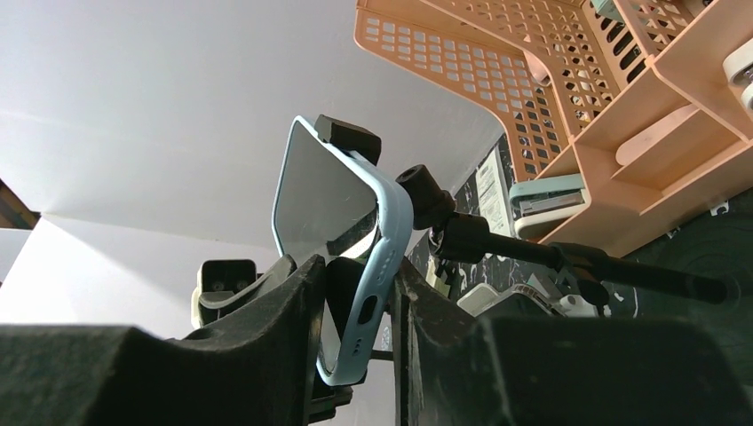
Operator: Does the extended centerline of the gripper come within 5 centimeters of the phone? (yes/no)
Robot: Yes
